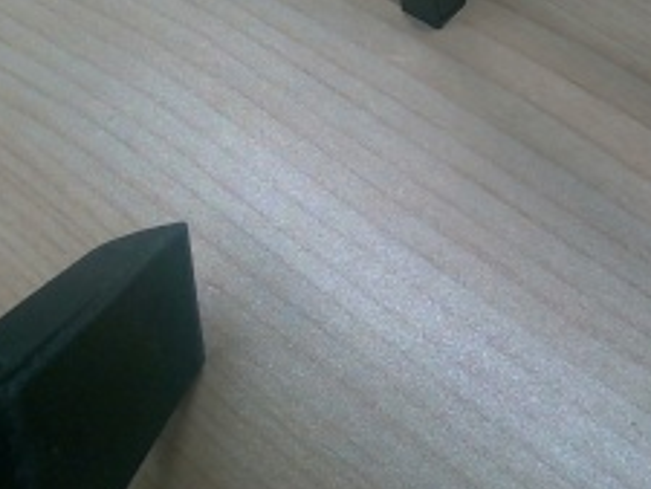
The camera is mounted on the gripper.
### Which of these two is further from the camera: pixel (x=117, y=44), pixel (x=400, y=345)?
pixel (x=117, y=44)

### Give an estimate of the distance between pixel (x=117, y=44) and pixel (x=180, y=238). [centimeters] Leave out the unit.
7.9

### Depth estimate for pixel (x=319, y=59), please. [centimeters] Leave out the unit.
13.6

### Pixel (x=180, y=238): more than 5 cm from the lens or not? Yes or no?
Yes

